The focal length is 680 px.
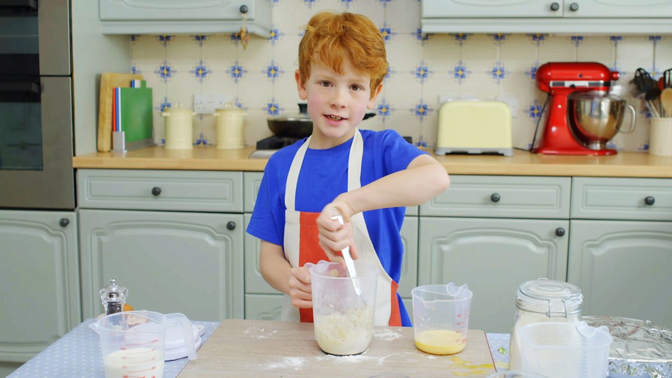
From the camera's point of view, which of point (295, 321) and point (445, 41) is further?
point (445, 41)

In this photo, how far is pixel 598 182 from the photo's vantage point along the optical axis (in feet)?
7.03

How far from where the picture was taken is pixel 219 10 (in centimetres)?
242

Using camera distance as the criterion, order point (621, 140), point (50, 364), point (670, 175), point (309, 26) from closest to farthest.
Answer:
point (50, 364) → point (309, 26) → point (670, 175) → point (621, 140)

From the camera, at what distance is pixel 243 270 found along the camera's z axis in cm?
228

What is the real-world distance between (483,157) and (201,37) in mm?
1237

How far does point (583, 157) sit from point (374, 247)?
4.69ft

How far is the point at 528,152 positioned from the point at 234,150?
3.65 ft

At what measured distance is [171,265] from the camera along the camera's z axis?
91.4 inches

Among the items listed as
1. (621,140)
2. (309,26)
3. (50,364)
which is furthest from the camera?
(621,140)

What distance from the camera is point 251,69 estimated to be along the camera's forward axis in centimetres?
275

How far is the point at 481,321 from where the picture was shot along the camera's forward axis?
2.25 meters

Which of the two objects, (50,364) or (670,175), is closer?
(50,364)

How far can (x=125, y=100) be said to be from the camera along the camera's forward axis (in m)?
2.53

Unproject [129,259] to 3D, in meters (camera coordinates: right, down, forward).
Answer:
(-0.71, 0.24, 2.33)

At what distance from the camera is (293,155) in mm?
1271

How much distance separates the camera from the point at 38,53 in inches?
90.1

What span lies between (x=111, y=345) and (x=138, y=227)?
153 cm

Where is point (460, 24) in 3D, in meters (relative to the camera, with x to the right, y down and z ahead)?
(0.43, -0.57, 2.37)

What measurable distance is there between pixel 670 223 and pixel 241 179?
138cm

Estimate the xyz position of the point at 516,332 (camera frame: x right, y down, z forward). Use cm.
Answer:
(21, 16, 78)

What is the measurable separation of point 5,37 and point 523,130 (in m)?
1.92

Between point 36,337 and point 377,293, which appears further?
point 36,337
